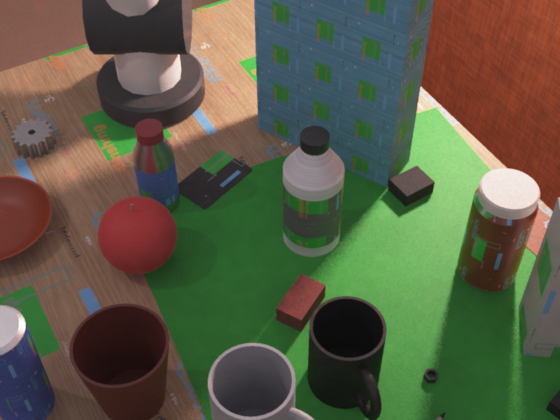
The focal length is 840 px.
estimated depth of the cup near (122, 359) (metres) ... 0.819
measured depth of the card near (213, 179) (metres) ... 1.009
farther from camera (the bottle near (312, 194) vs the spot at pixel (8, 316)) ... bottle near (312, 194)
the spot at pixel (141, 355) camera distance (metres) ... 0.816
depth at the spot at pixel (369, 26) (metres) ... 0.856
the spot at pixel (225, 159) camera depth (metres) ... 1.032
